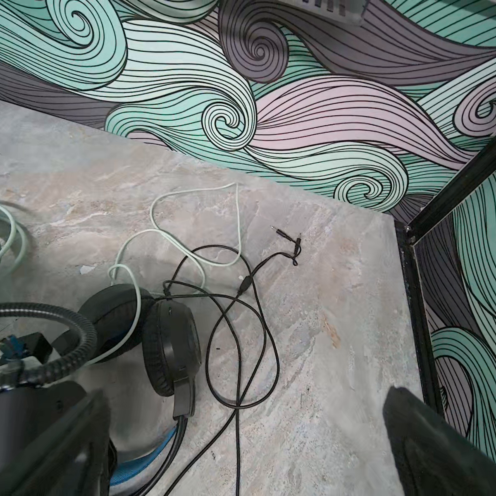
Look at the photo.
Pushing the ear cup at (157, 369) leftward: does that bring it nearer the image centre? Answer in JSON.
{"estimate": "no"}

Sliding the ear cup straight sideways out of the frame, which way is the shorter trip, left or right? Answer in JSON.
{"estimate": "left"}

